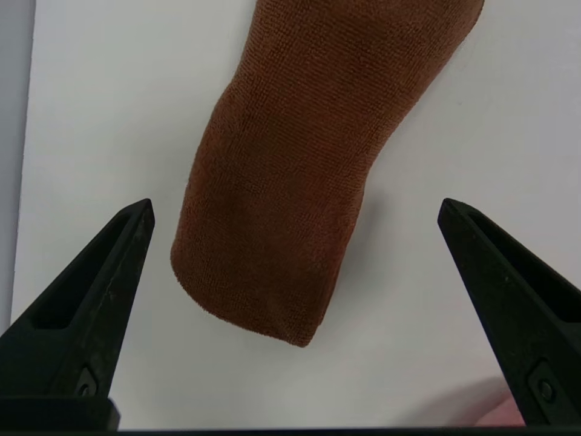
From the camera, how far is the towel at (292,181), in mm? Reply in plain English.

Measured from the camera, the towel at (292,181) is 144 mm away.

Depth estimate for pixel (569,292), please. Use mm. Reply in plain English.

The distance between the lens and pixel (569,292) is 87 mm.

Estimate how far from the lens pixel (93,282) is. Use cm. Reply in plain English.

The range from the camera to pixel (93,282) is 8.4 cm.

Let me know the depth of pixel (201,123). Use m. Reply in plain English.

Relative to the camera, pixel (201,123) sits at a depth of 0.203 m.

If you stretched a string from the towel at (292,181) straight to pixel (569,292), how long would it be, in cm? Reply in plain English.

As the crow flies, the towel at (292,181) to pixel (569,292) is 8.8 cm.

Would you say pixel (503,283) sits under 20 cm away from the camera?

Yes.

